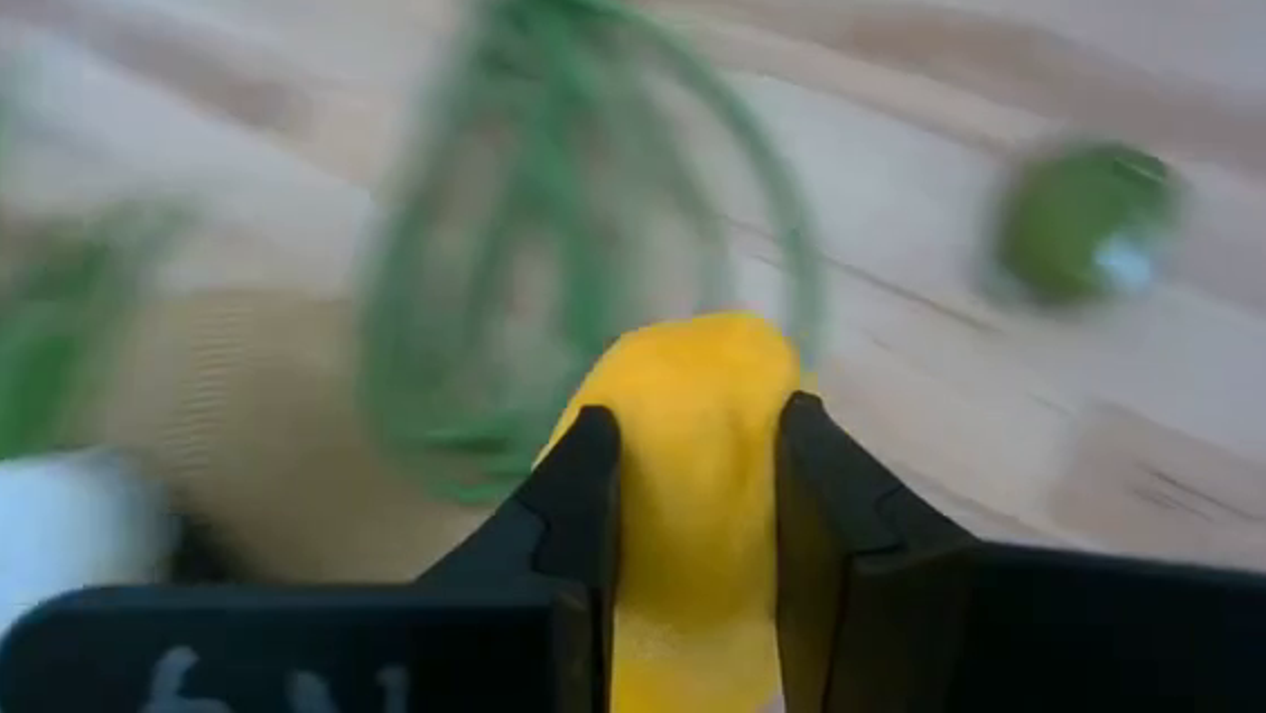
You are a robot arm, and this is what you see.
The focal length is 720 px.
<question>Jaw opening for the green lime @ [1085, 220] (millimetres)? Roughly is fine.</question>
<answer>50 millimetres.</answer>
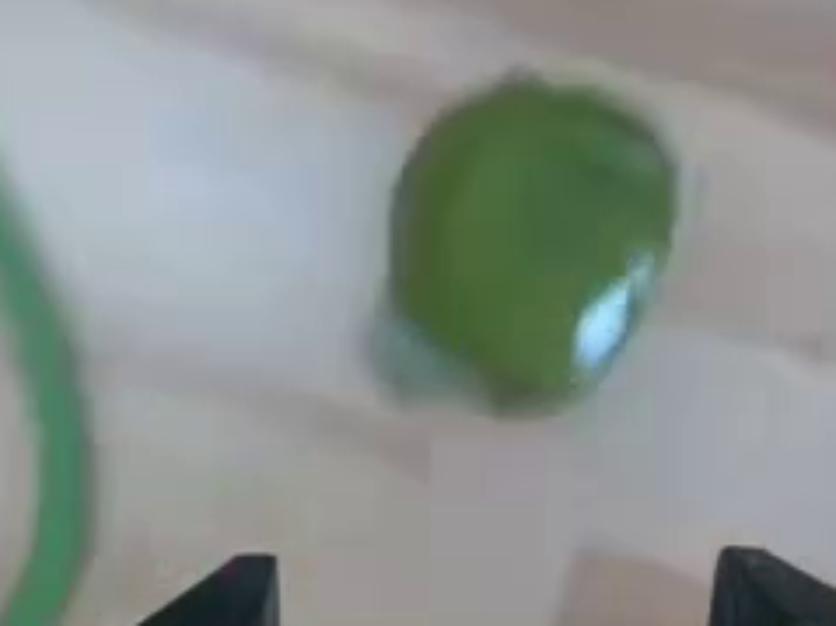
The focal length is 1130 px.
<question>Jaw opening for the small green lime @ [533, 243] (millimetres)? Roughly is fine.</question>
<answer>47 millimetres.</answer>
